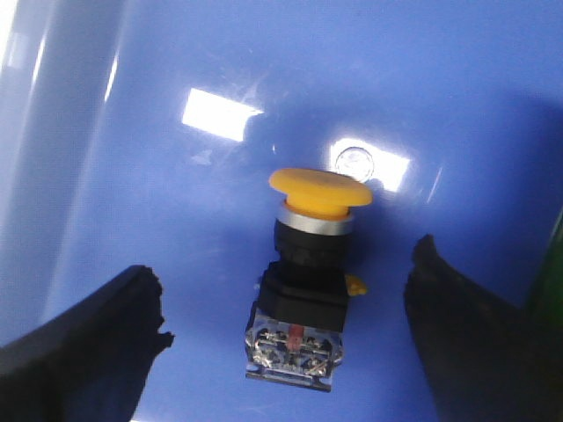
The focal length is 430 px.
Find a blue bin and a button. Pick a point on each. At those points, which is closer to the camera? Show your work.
Blue bin: pixel (132, 175), depth ≈ 18.0 cm
Button: pixel (303, 289), depth ≈ 15.2 cm
Compare the depths: 15.2 < 18.0
Closer to the camera: button
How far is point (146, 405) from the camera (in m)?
0.189
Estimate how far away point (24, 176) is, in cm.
16.0
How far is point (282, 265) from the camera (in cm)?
15.7
